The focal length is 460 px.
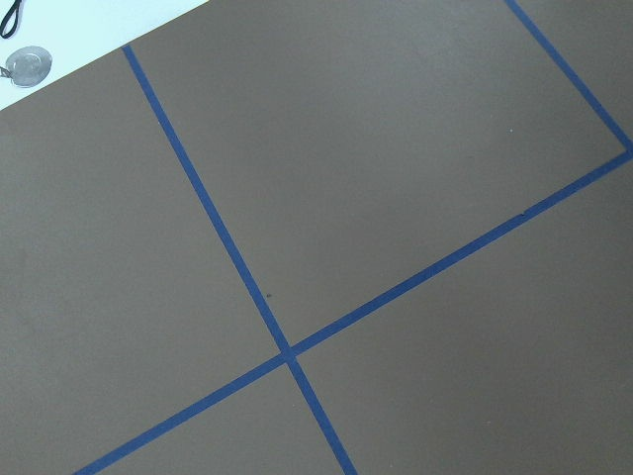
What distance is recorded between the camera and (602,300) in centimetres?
43.4

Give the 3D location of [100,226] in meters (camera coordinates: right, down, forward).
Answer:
(-0.228, -0.014, 0.485)

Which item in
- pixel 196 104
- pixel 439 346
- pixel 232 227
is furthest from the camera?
pixel 196 104

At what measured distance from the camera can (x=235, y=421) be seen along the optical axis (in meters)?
0.430

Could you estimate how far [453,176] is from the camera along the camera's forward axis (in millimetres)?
472

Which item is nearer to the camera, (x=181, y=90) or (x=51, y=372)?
(x=51, y=372)

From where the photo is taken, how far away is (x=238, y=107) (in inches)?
19.96

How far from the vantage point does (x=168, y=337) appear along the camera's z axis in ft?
1.484

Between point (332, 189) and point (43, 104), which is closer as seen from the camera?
point (332, 189)

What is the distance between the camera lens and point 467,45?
50.7 cm

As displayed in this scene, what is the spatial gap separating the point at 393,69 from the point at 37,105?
0.407m

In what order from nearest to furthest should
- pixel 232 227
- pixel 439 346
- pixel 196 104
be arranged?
pixel 439 346, pixel 232 227, pixel 196 104

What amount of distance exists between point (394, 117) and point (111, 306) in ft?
1.158

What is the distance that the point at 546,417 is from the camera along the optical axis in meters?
0.414

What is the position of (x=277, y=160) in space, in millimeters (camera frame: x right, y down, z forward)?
(-42, -84, 489)

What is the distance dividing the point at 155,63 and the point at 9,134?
0.602 ft

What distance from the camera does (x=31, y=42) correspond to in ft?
2.214

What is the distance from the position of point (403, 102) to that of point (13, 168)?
435mm

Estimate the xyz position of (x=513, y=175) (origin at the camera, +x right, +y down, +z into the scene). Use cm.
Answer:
(20.1, -6.5, 46.8)

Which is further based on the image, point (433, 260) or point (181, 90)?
point (181, 90)

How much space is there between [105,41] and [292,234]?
0.450 metres

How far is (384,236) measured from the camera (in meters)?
0.462

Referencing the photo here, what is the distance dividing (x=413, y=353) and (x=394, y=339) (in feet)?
0.073
